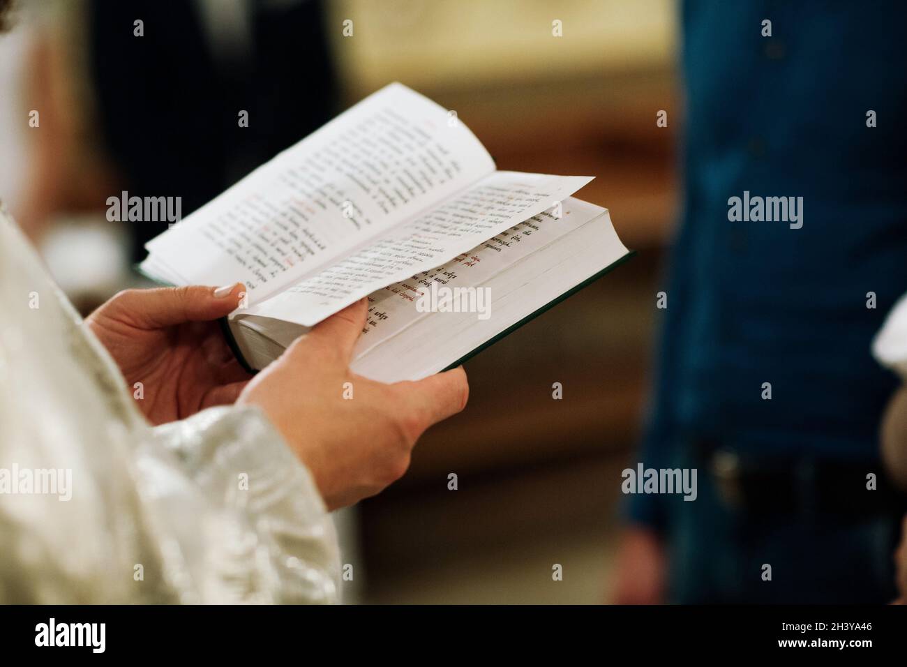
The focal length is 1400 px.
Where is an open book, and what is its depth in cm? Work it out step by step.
Location: (390, 240)
Edges: (147, 247), (615, 232)
Size in the image = √((615 − 147)² + (247 − 232)²) = 468 px
Actual size ≈ 22.0 cm
Depth = focal length × actual size / size in the image = 1400 × 22.0 / 468 = 65.8 cm
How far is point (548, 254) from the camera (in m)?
0.643
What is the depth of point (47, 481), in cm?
46.7
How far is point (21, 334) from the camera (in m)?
0.483
